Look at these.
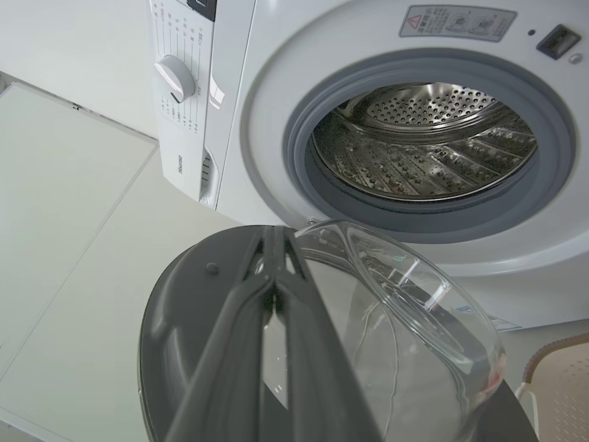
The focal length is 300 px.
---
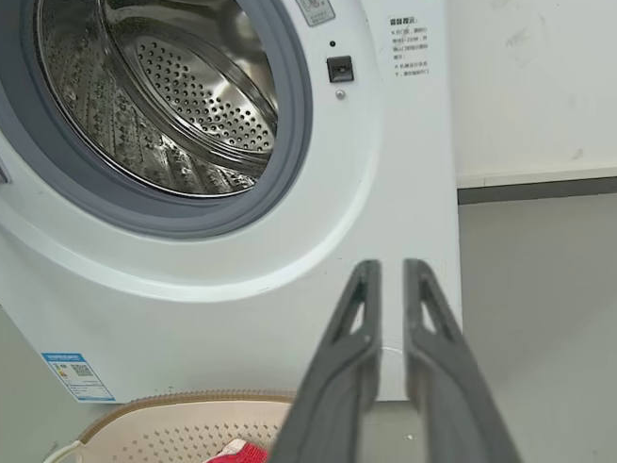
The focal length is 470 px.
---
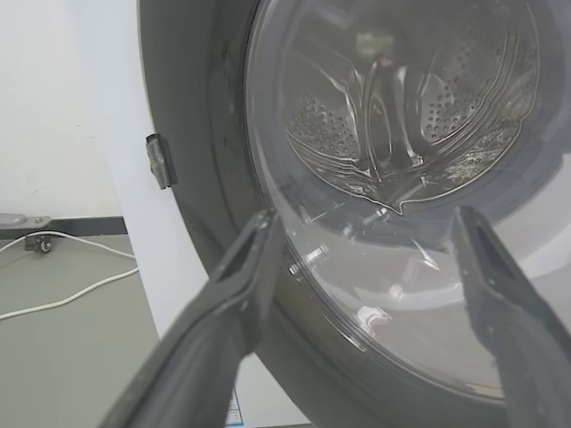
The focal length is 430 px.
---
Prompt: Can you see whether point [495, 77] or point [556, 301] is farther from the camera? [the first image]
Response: point [556, 301]

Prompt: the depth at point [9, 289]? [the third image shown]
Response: about 106.8 centimetres

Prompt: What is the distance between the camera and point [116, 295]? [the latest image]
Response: about 100.5 centimetres

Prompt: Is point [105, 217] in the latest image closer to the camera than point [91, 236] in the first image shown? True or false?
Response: false

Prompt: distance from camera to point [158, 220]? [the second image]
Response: about 57.0 centimetres

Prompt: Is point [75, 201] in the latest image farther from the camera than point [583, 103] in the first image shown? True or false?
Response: true

